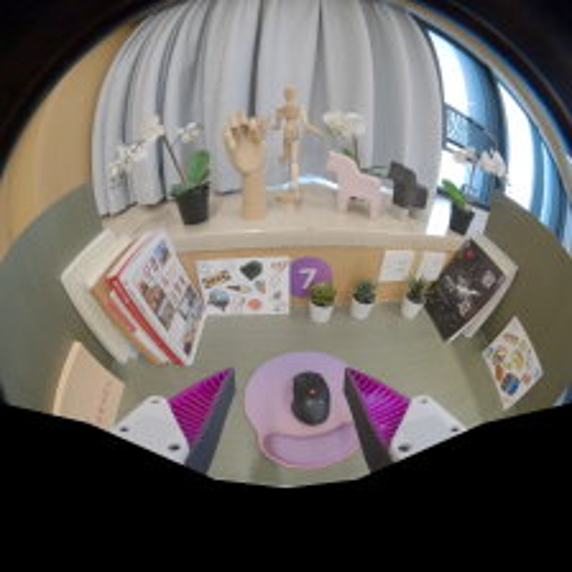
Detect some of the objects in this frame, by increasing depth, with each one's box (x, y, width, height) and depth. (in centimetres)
1. purple mouse pad: [245, 352, 115, 118]; 30.8 cm
2. black computer mouse: [291, 370, 38, 56]; 33.6 cm
3. book: [107, 230, 100, 135]; 36.1 cm
4. wooden hand model: [222, 110, 49, 110]; 37.8 cm
5. wooden mannequin figure: [273, 87, 51, 117]; 41.6 cm
6. book: [426, 240, 80, 102]; 43.1 cm
7. white orchid plant: [322, 110, 64, 66]; 43.8 cm
8. white orchid plant: [110, 115, 99, 82]; 44.5 cm
9. pink horse figurine: [327, 151, 53, 69]; 46.9 cm
10. small potted succulent: [309, 281, 28, 43]; 49.8 cm
11. small potted succulent: [350, 278, 25, 41]; 50.7 cm
12. purple round sign: [291, 258, 41, 41]; 51.4 cm
13. sticker sheet: [197, 258, 94, 56]; 51.6 cm
14. small potted succulent: [401, 276, 28, 43]; 51.9 cm

